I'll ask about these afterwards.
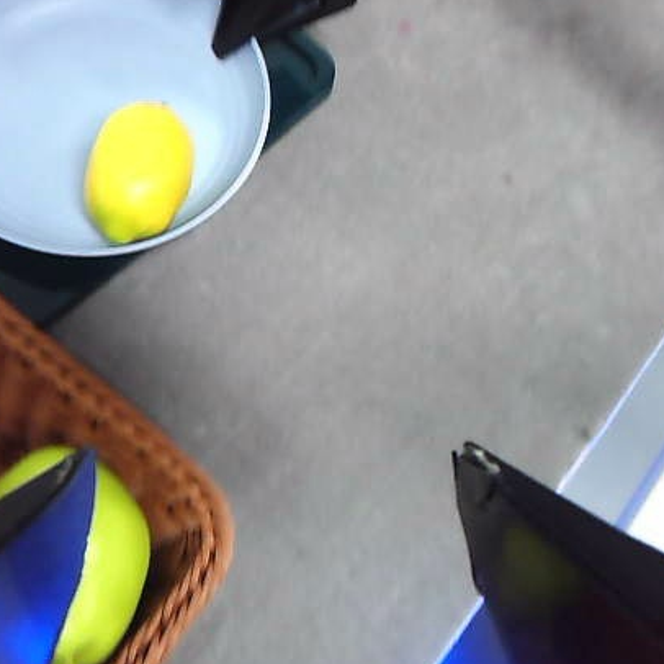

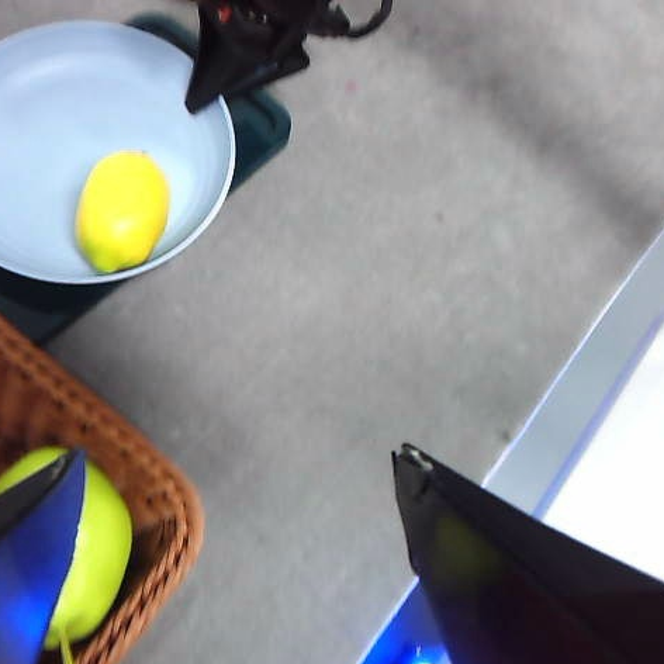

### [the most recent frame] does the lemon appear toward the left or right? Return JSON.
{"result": "left"}

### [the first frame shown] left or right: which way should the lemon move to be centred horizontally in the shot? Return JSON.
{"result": "right"}

